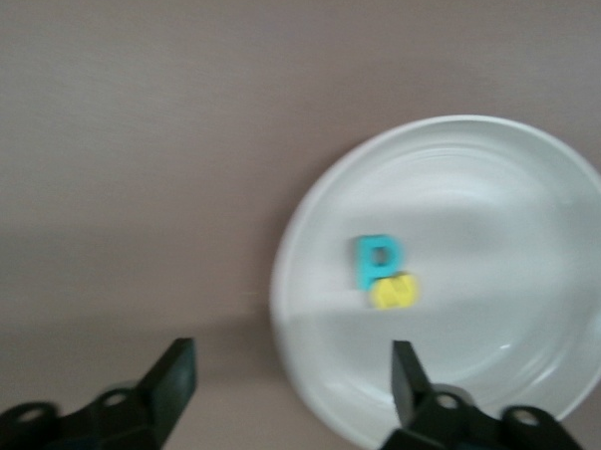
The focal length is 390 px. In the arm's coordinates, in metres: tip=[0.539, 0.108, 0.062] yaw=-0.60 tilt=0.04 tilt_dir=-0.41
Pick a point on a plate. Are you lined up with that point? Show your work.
Plate: at (505, 226)
Spot straight below the gripper: (297, 310)
Gap right in the image ~ 0.122 m
Gap up in the image ~ 0.045 m
Image right, in the arm's axes = (cos(yaw), sin(yaw)) = (cos(-0.60), sin(-0.60)) = (0.825, -0.565)
Image up, in the arm's axes = (-sin(yaw), cos(yaw)) = (0.565, 0.825)
Move = gap right * image right + gap up * image up = 0.122 * (0.825, -0.565) + 0.045 * (0.565, 0.825) = (0.126, -0.032) m
Goal = tip + move = (0.539, 0.108) + (0.126, -0.032) = (0.665, 0.076) m
Length of the move = sqrt(0.126**2 + (-0.032)**2) = 0.130 m
Lined up (within 0.02 m)? 0.130 >= 0.02, so no
